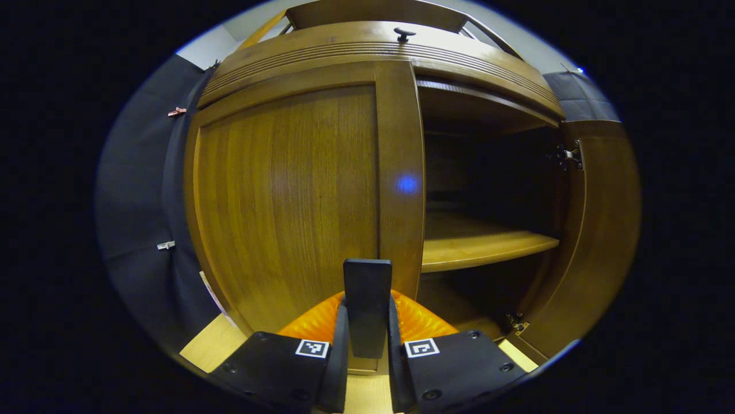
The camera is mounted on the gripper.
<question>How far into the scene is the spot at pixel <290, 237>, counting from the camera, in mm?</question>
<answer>It's roughly 151 mm from the lens.</answer>
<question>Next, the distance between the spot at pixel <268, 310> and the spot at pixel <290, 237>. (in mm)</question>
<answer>roughly 136 mm</answer>
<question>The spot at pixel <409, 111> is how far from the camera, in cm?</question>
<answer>Estimated at 12.3 cm.</answer>
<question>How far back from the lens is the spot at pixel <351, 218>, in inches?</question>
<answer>Depth: 5.5 in.</answer>
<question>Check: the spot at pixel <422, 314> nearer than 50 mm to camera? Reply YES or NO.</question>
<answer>NO</answer>
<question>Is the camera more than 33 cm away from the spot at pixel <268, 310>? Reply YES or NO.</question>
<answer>NO</answer>
